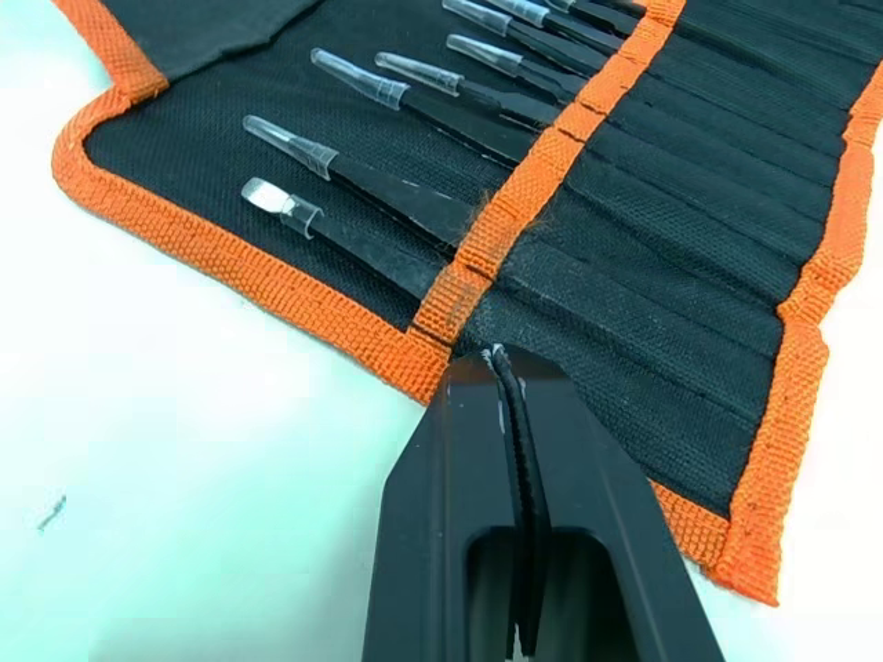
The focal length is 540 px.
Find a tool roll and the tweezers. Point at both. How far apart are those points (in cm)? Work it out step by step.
Tool roll: at (679, 224), depth ≈ 12.7 cm
Tweezers: at (494, 141), depth ≈ 13.5 cm
Gap in the image plane ≈ 4.8 cm
Depth gap = 13.5 - 12.7 = 0.8 cm
Straight-line distance = sqrt(gap in the image plane^2 + depth gap^2) = sqrt(4.8^2 + 0.8^2) = 4.9 cm
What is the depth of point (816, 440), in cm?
11.0
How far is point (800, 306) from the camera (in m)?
0.121
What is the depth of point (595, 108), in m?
0.147
